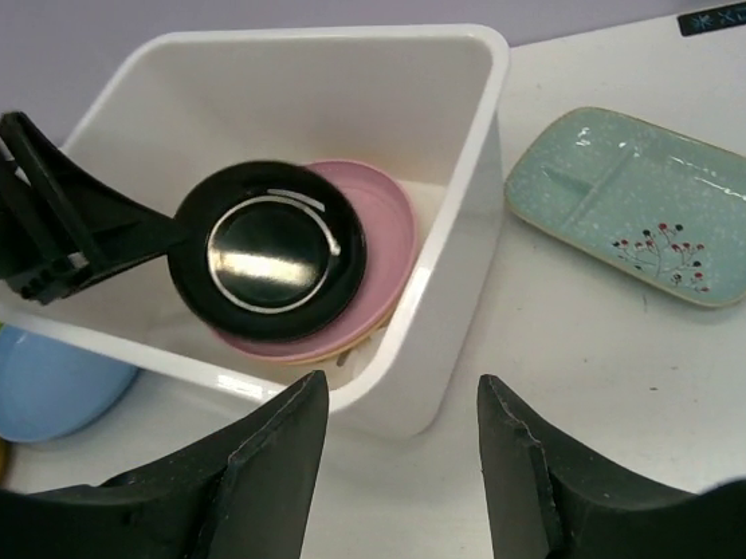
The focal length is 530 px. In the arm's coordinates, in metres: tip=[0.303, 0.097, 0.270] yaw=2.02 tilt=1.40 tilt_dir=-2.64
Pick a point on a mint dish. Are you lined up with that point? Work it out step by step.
Mint dish: pixel (658, 201)
Where the gripper would land if lowered straight down: (520, 523)
Gap right in the image ≈ 0.135 m
Gap up in the image ≈ 0.243 m
Image right, in the arm's axes = (cos(yaw), sin(yaw)) = (cos(2.02), sin(2.02)) = (-0.434, 0.901)
Image up, in the arm's axes = (-sin(yaw), cos(yaw)) = (-0.901, -0.434)
Move = gap right × image right + gap up × image up = 0.135 × (-0.434, 0.901) + 0.243 × (-0.901, -0.434) = (-0.278, 0.016) m
New position = tip + move = (0.303, 0.097) + (-0.278, 0.016) = (0.025, 0.113) m
Distance to move = √((-0.278)² + 0.016²) = 0.278 m
Lined up (within 0.02 m)? 0.278 ≥ 0.02, so no
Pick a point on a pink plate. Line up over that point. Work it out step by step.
Pink plate: pixel (384, 221)
Where the gripper would land if lowered straight down: (520, 523)
Gap right in the image ≈ -0.086 m
Gap up in the image ≈ 0.234 m
Image right, in the arm's axes = (cos(yaw), sin(yaw)) = (cos(2.02), sin(2.02)) = (-0.434, 0.901)
Image up, in the arm's axes = (-sin(yaw), cos(yaw)) = (-0.901, -0.434)
Move = gap right × image right + gap up × image up = -0.086 × (-0.434, 0.901) + 0.234 × (-0.901, -0.434) = (-0.174, -0.179) m
New position = tip + move = (0.303, 0.097) + (-0.174, -0.179) = (0.129, -0.082) m
Distance to move = √((-0.174)² + (-0.179)²) = 0.250 m
Already lined up (within 0.02 m)? 0.250 ≥ 0.02, so no
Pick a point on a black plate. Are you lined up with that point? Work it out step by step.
Black plate: pixel (269, 254)
Where the gripper would land if lowered straight down: (520, 523)
Gap right in the image ≈ -0.166 m
Gap up in the image ≈ 0.191 m
Image right, in the arm's axes = (cos(yaw), sin(yaw)) = (cos(2.02), sin(2.02)) = (-0.434, 0.901)
Image up, in the arm's axes = (-sin(yaw), cos(yaw)) = (-0.901, -0.434)
Move = gap right × image right + gap up × image up = -0.166 × (-0.434, 0.901) + 0.191 × (-0.901, -0.434) = (-0.100, -0.232) m
New position = tip + move = (0.303, 0.097) + (-0.100, -0.232) = (0.203, -0.135) m
Distance to move = √((-0.100)² + (-0.232)²) = 0.253 m
Lined up (within 0.02 m)? 0.253 ≥ 0.02, so no
